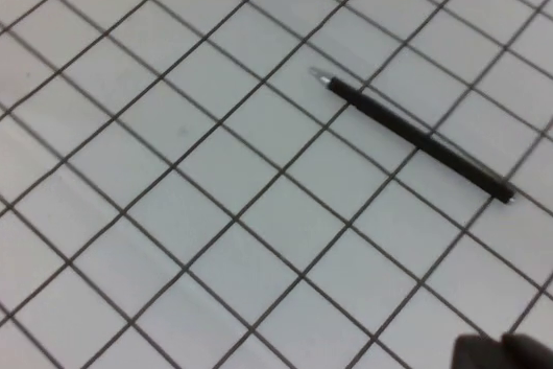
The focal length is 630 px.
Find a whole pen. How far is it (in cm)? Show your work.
Position in the image: (490, 182)
Endpoints: (312, 68), (514, 198)
Size in pixels = √((514 − 312)² + (198 − 68)²) = 240 px
True size ≈ 14.3 cm
Depth = focal length × true size / size in pixels = 630 × 14.3 / 240 = 37.5 cm
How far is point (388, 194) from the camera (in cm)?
37.1
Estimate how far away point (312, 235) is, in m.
0.361
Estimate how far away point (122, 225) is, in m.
0.364
